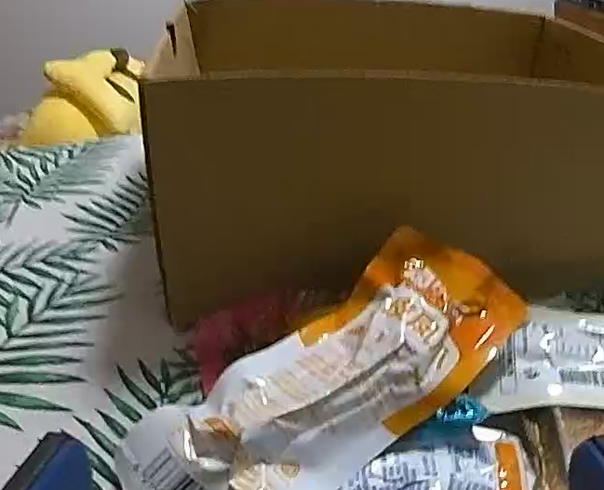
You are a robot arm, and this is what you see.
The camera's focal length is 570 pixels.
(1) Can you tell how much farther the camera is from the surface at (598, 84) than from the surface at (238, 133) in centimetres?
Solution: about 15.3 centimeters
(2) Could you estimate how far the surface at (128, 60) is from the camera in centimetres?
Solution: about 108.7 centimeters
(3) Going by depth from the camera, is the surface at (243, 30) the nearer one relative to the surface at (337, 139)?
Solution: no
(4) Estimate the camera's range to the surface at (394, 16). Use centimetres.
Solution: about 42.6 centimeters
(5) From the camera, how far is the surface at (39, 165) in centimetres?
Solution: about 44.0 centimeters
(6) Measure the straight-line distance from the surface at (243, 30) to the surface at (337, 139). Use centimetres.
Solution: about 23.6 centimeters
